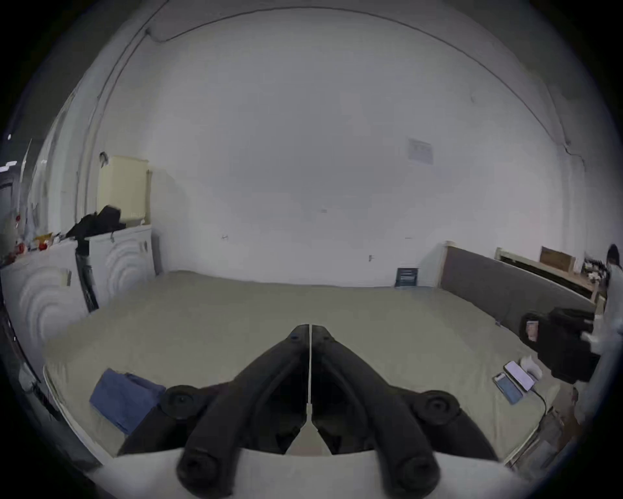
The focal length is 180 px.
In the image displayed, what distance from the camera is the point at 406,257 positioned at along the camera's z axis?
3.847ft

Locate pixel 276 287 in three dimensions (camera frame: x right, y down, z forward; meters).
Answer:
(-0.204, 0.218, 1.052)

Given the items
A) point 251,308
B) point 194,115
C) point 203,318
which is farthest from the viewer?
point 194,115

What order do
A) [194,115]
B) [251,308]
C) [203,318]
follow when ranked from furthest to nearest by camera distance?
[194,115], [251,308], [203,318]

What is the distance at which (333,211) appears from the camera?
1106 millimetres

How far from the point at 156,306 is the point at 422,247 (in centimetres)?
163.0

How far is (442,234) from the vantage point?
1.146 m

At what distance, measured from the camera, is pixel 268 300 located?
877 mm

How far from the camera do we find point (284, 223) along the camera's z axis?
3.658ft

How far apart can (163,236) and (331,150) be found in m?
1.363

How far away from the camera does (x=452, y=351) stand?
1.566ft

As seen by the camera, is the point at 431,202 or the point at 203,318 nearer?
the point at 203,318

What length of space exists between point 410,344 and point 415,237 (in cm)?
81.3

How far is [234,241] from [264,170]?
48.7cm

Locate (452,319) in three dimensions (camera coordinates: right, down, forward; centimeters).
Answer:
(67.6, 33.0, 67.6)

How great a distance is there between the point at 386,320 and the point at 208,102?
1787 millimetres

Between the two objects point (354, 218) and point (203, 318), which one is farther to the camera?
point (354, 218)

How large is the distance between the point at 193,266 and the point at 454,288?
1796 millimetres

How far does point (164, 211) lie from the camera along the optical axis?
1074 mm

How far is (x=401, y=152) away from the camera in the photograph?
1031 mm

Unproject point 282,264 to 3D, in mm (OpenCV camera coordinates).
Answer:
(-185, 88, 1161)

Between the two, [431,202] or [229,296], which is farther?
[431,202]

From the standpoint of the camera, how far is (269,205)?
1092 mm
